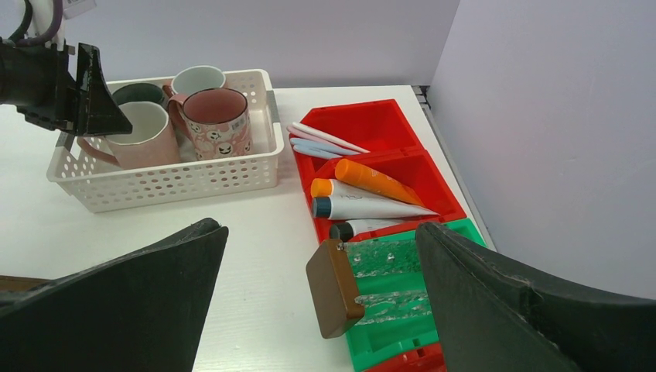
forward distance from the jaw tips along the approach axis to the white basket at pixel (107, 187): 7.4 inches
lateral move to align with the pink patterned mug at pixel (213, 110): left: 5.9 inches
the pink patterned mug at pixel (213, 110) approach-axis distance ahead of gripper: 11.1 inches
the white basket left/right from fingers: left: 11.0 inches
